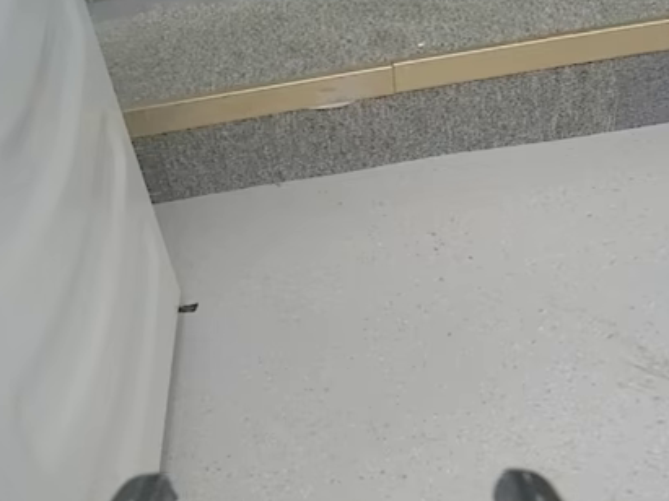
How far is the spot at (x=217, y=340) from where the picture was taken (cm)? Approximately 73.3cm.
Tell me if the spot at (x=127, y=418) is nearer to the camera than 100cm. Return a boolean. true
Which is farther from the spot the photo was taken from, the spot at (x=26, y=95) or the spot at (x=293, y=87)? It's the spot at (x=293, y=87).
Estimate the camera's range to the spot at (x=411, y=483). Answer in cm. That's 57.7cm.
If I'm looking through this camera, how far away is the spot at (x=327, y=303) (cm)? It's about 76.0cm away.
